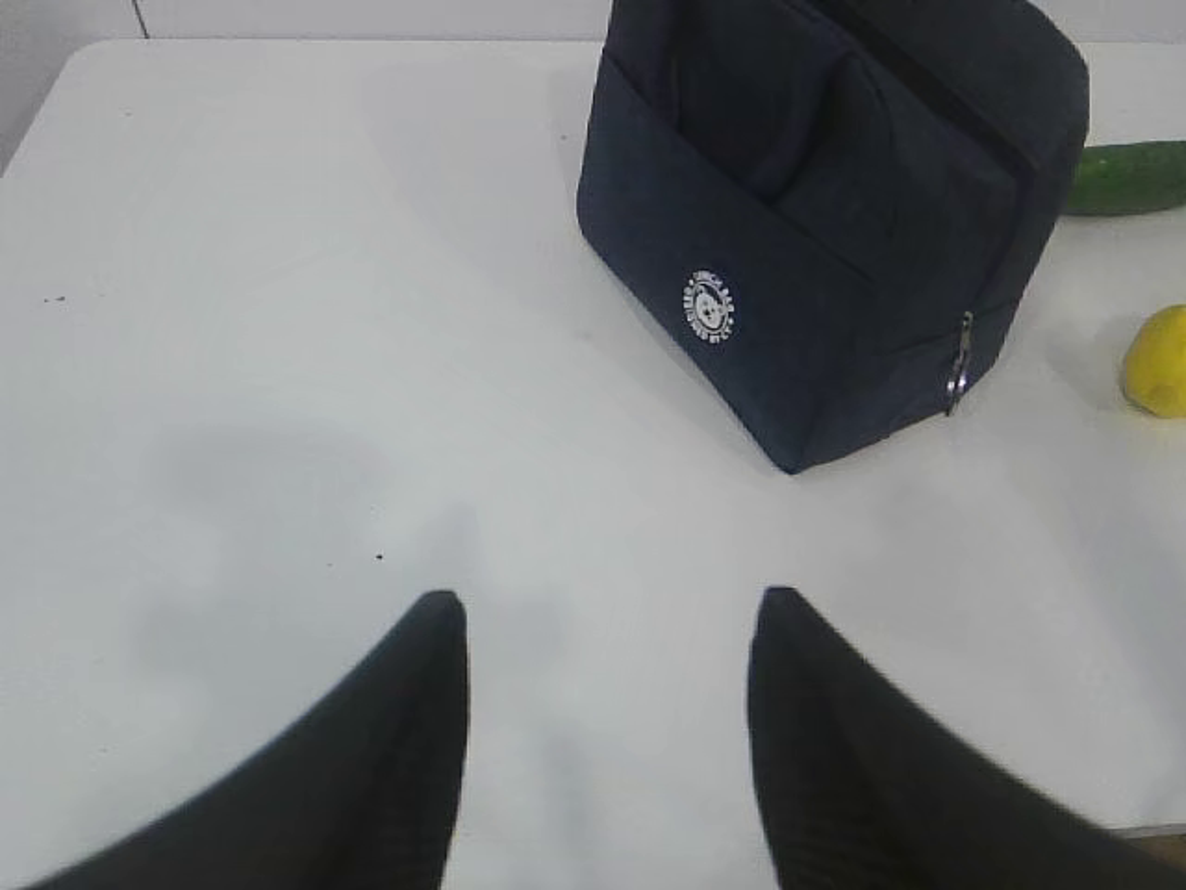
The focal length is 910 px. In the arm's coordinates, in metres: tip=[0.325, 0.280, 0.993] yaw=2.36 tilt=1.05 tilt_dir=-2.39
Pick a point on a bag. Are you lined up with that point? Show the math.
Bag: pixel (834, 206)
Going straight down, the gripper lands: below the picture
Error right in the picture ≈ 0.097 m
Error up in the picture ≈ 0.240 m
Picture right, in the arm's axes = (cos(yaw), sin(yaw)) = (cos(2.36), sin(2.36)) = (-0.710, 0.704)
Picture up, in the arm's axes = (-sin(yaw), cos(yaw)) = (-0.704, -0.710)
Move = error right × picture right + error up × picture up = 0.097 × (-0.710, 0.704) + 0.240 × (-0.704, -0.710) = (-0.238, -0.102) m
Target = tip + move = (0.325, 0.280) + (-0.238, -0.102) = (0.087, 0.178) m
Length of the move = √((-0.238)² + (-0.102)²) = 0.259 m
Lined up (within 0.02 m)? 0.259 ≥ 0.02, so no
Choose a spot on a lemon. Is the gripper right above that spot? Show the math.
Lemon: pixel (1155, 358)
Going straight down, the gripper lands: below the picture
Error right in the picture ≈ 0.293 m
Error up in the picture ≈ 0.268 m
Picture right, in the arm's axes = (cos(yaw), sin(yaw)) = (cos(2.36), sin(2.36)) = (-0.710, 0.704)
Picture up, in the arm's axes = (-sin(yaw), cos(yaw)) = (-0.704, -0.710)
Move = error right × picture right + error up × picture up = 0.293 × (-0.710, 0.704) + 0.268 × (-0.704, -0.710) = (-0.397, 0.016) m
Target = tip + move = (0.325, 0.280) + (-0.397, 0.016) = (-0.072, 0.296) m
Length of the move = √((-0.397)² + 0.016²) = 0.397 m
Lined up (within 0.02 m)? 0.397 ≥ 0.02, so no
